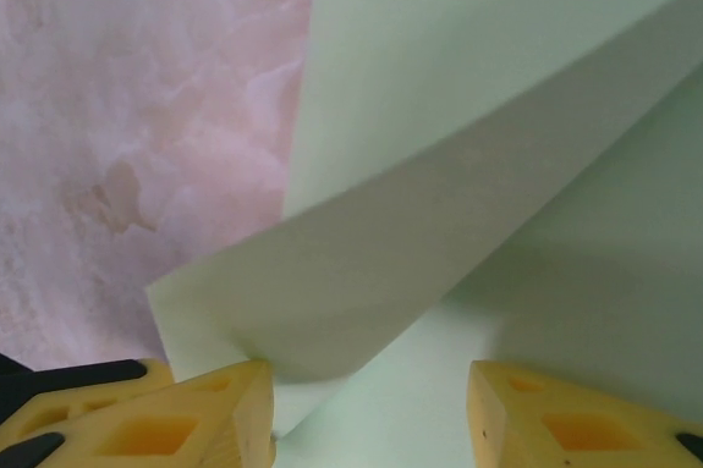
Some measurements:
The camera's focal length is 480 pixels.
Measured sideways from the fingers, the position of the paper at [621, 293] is 4.1 centimeters to the right.
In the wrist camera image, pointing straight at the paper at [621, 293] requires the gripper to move up.
